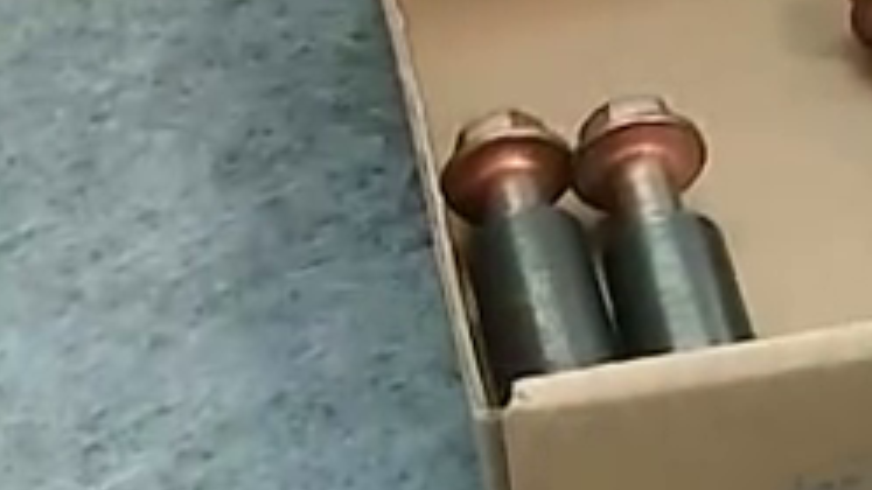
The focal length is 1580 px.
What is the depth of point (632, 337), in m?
0.219
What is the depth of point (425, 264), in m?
0.257
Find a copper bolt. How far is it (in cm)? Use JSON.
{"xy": [509, 159], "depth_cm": 24.3}
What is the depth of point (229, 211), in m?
0.273
